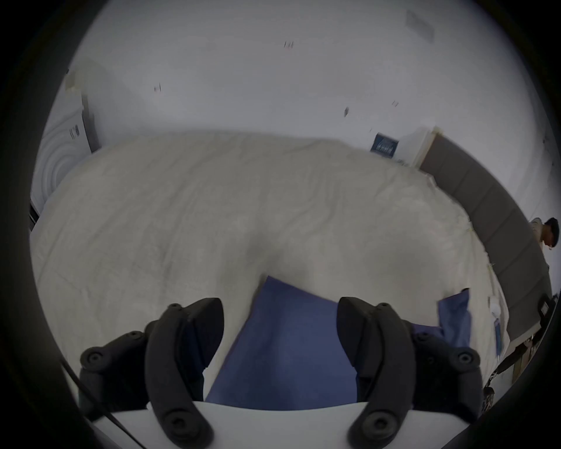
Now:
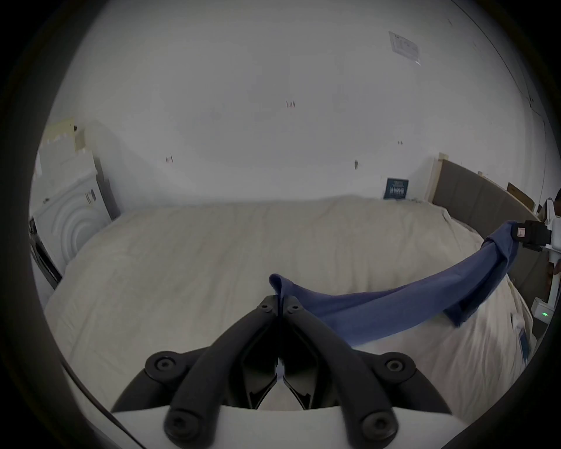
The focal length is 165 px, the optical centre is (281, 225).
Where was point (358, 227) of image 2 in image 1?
[339, 163]
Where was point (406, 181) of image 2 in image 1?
[395, 143]
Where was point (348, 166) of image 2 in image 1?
[338, 112]
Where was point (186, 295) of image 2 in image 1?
[149, 199]
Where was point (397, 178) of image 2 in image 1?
[387, 136]
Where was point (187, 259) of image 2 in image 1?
[158, 170]
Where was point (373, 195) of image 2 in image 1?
[360, 145]
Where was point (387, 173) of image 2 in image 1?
[377, 129]
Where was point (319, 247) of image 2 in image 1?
[294, 169]
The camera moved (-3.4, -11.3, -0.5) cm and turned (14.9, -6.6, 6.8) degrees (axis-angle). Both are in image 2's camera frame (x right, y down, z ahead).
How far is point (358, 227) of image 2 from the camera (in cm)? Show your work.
In image 1: (339, 163)
Lens distortion: too large to triangulate
Estimated depth: about 57.0 cm
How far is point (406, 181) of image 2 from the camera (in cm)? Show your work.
In image 1: (395, 143)
Lens distortion: too large to triangulate
Estimated depth: about 80.9 cm
